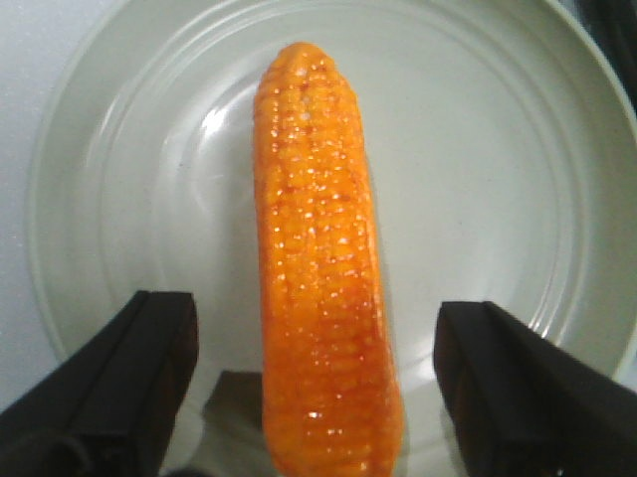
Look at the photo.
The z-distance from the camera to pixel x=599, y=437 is 6.7cm.
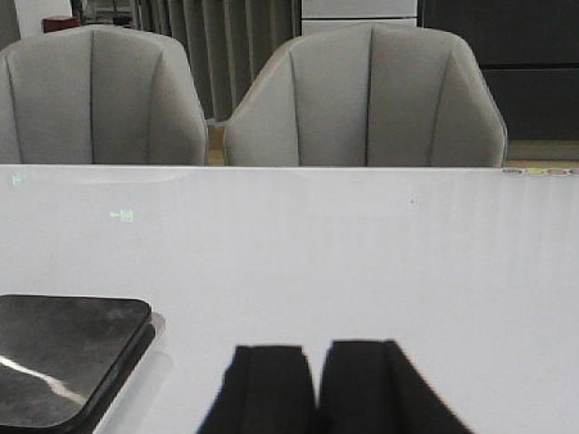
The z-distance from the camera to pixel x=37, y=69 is 119.8cm.
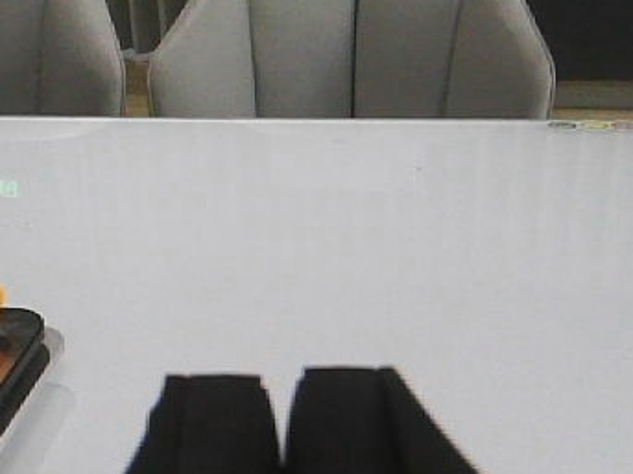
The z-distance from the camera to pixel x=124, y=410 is 44.9cm.
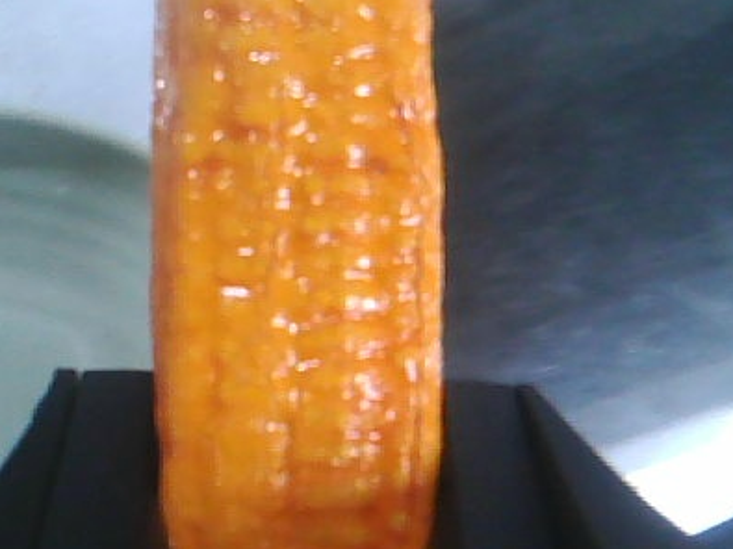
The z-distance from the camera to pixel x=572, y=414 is 19.7cm.
